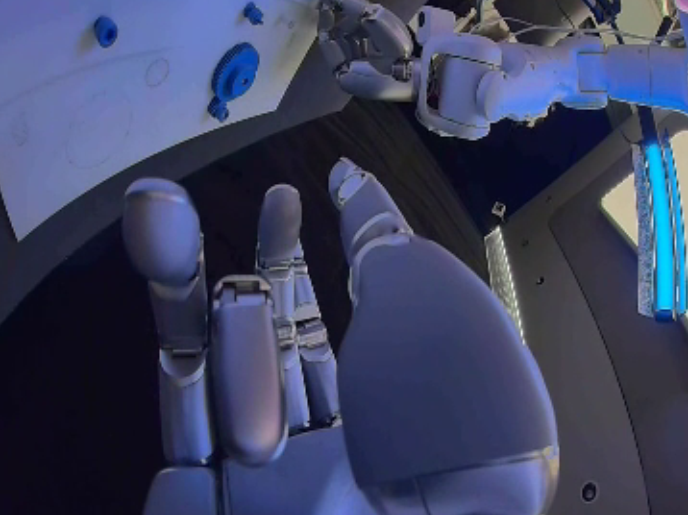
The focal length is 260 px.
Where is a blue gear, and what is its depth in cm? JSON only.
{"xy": [237, 68], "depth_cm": 22.8}
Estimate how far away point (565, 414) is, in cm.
121.3
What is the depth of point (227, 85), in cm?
23.7
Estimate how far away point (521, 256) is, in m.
2.260
